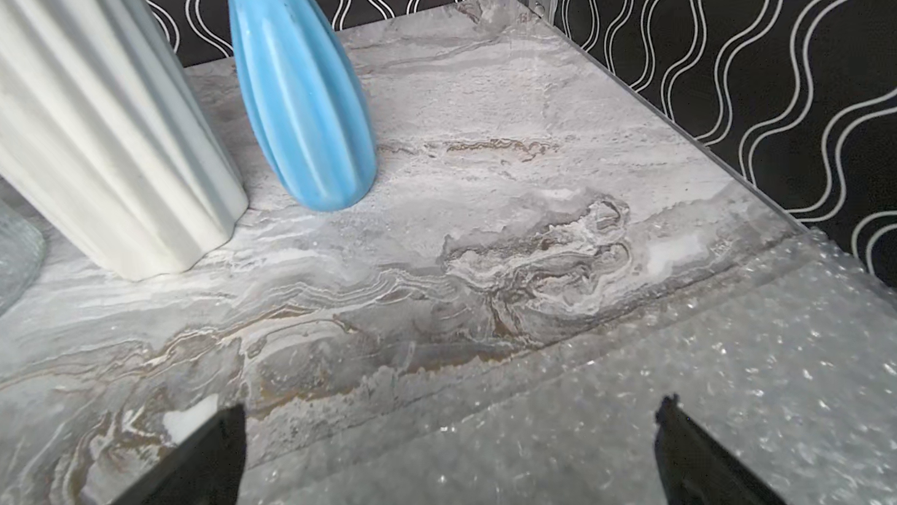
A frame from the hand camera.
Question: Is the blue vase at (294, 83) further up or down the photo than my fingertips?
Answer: The blue vase at (294, 83) is further up in the photo.

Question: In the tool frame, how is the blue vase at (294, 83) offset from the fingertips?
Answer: The gripper should go 2.9 inches to the left, 2.0 inches up and 4.7 inches forward.

